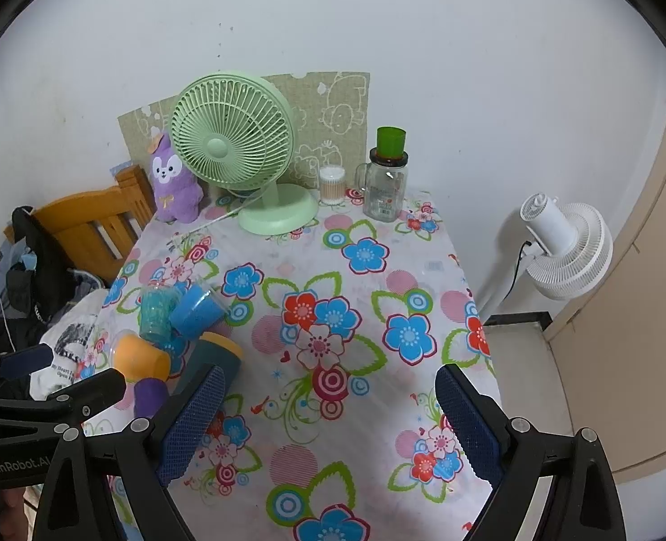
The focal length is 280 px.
Q1. Tell me how far into the scene pixel (357, 448) sits, measured from the camera. Answer in cm.
A1. 28.0

Q2. how far apart pixel (494, 362) and pixel (191, 335)
Answer in cm.
A2. 124.6

Q3. What is the distance between the camera and pixel (424, 131), in cm?
A3. 54.6

Q4. What distance is pixel (494, 362) from the camera at, in cm?
A4. 108.0

Q5. What's the z-distance of pixel (191, 335) from the camera, in cm?
A5. 36.0

Q6. What distance is pixel (175, 449) from the camera at, in cm?
A6. 6.2

Q7. Estimate how far from the lens pixel (490, 220) is. Answer in cm.
A7. 72.1

